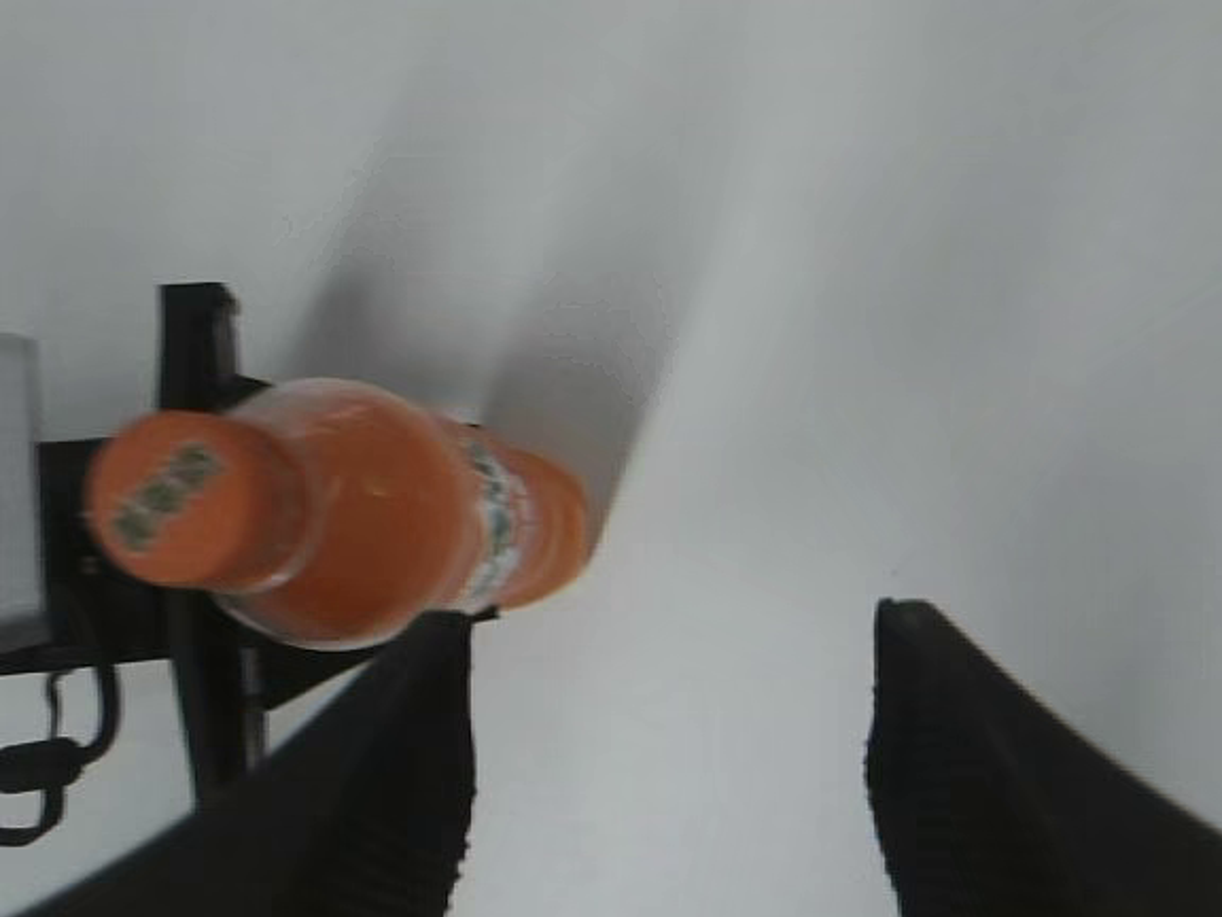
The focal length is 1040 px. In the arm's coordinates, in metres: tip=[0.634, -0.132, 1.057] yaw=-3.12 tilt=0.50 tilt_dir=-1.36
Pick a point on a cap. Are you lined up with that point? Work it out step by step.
Cap: at (168, 495)
Spot straight below the gripper: (734, 582)
Error right in the picture ~ -0.090 m
Error up in the picture ~ 0.025 m
Picture right, in the arm's axes = (cos(yaw), sin(yaw)) = (cos(-3.12), sin(-3.12)) = (-1.000, -0.022)
Picture up, in the arm's axes = (-sin(yaw), cos(yaw)) = (0.022, -1.000)
Move = error right * picture right + error up * picture up = -0.090 * (-1.000, -0.022) + 0.025 * (0.022, -1.000) = (0.091, -0.023) m
Goal = tip + move = (0.634, -0.132) + (0.091, -0.023) = (0.725, -0.155) m
Distance to move = sqrt(0.091**2 + (-0.023)**2) = 0.094 m
Lined up (within 0.02 m)? 0.094 >= 0.02, so no
